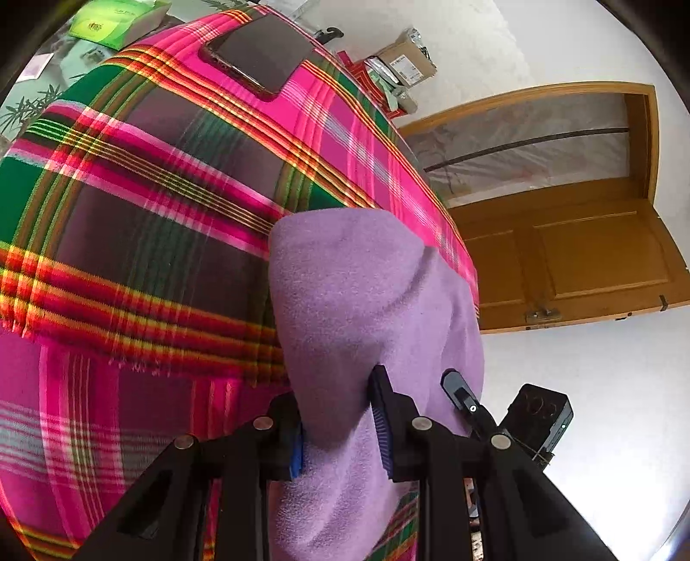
Find the distance between the plaid cover located at (x=142, y=207) and the camera. (in cm) Digits only.
8.4
How much farther into the scene does the spot at (x=298, y=181) lie than the spot at (x=189, y=343), in cm? Digits only.
6.1
In terms of depth, which comes first from the camera: the spot at (x=281, y=186) or the spot at (x=229, y=233)?
spot at (x=229, y=233)
Who's farther from the camera here, the spot at (x=345, y=408) or the spot at (x=566, y=261)?
spot at (x=566, y=261)
